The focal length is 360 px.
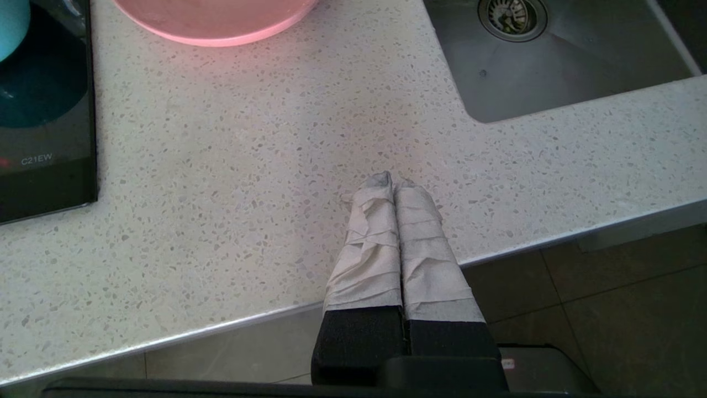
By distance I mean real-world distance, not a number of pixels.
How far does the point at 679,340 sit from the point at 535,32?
47.05 inches

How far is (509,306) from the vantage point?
3.472 feet

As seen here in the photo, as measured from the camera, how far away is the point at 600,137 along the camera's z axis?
27.6 centimetres

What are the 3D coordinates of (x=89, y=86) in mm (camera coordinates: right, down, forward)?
(-201, -90, 275)

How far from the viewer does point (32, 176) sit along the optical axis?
250 mm

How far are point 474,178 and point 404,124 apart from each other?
6.6cm

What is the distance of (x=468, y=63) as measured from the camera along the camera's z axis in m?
0.294

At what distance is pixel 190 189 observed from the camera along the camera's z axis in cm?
25.5

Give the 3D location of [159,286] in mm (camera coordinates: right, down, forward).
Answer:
(-125, 53, 234)

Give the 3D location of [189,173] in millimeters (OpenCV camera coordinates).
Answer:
(-117, -22, 258)

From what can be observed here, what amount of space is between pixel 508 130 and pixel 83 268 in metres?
0.313

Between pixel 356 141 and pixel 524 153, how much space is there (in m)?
0.125

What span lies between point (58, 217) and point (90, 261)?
1.62 inches

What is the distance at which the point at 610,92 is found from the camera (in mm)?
290

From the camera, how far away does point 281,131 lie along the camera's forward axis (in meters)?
0.270

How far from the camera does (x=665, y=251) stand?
1.118 meters

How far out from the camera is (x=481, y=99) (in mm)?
284

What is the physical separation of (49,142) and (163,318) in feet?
0.509

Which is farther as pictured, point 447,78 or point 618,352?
point 618,352

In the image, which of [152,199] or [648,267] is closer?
[152,199]
